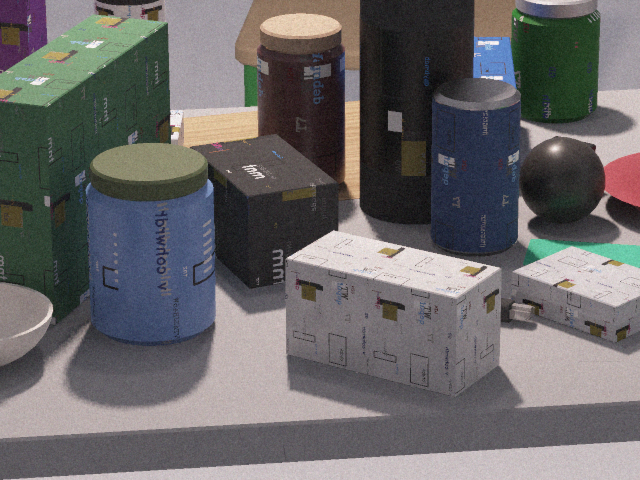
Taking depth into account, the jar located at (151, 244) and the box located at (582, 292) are 0.30 m apart.
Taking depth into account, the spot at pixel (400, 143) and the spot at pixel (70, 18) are 3.61 m apart.
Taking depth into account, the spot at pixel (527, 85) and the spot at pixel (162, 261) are 0.56 m apart.
